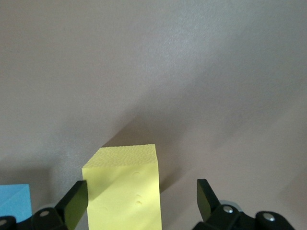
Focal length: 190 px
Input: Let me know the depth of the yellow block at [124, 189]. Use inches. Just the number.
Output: 5.8
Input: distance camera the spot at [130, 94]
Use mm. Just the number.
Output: 201
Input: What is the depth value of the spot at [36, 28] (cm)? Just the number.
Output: 19.0
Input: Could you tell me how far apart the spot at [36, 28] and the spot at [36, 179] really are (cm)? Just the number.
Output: 16.3
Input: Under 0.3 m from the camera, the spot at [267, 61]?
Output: yes
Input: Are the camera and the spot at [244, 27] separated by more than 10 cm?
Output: yes
